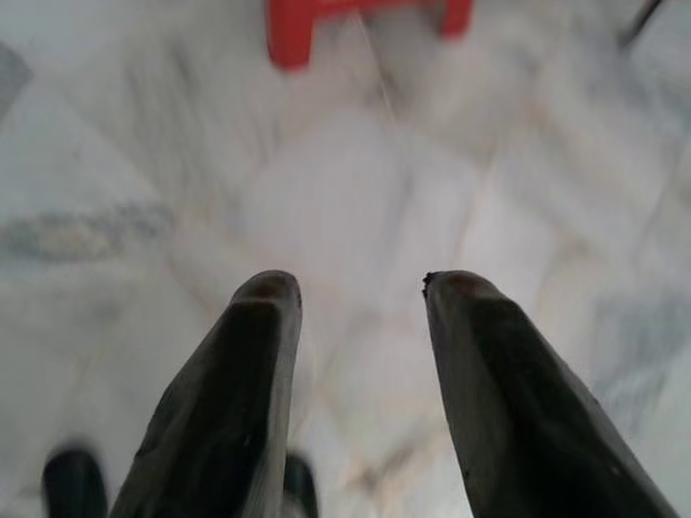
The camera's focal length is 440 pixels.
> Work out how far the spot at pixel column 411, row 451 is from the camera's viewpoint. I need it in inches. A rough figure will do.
Roughly 24 in.
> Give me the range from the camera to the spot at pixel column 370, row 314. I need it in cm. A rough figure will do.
64 cm, roughly.
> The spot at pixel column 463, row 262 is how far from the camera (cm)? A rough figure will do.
I'd say 67 cm.
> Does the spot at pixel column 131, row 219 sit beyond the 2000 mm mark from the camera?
No.
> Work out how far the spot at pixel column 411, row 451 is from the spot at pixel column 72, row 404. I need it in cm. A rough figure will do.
Somewhere around 48 cm.
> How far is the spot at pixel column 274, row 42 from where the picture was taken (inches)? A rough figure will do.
The camera is 26 in from the spot at pixel column 274, row 42.
